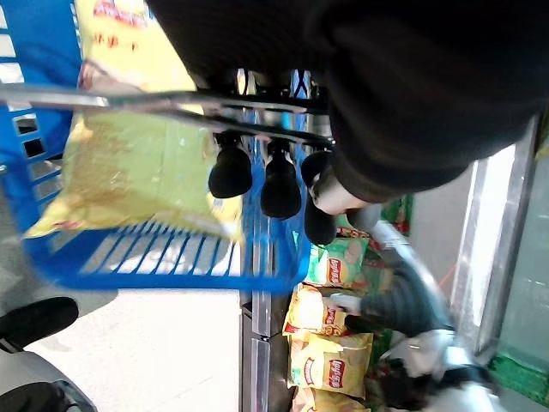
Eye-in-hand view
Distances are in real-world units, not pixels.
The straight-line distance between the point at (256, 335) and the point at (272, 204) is 28.3 inches.
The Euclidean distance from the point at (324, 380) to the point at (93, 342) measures 25.5 inches.
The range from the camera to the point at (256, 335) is 30.1 inches.
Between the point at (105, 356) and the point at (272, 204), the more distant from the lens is the point at (105, 356).
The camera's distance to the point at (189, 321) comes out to 31.1 inches.
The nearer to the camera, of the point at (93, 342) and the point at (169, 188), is the point at (169, 188).
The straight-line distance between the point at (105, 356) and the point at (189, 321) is 8.3 inches.
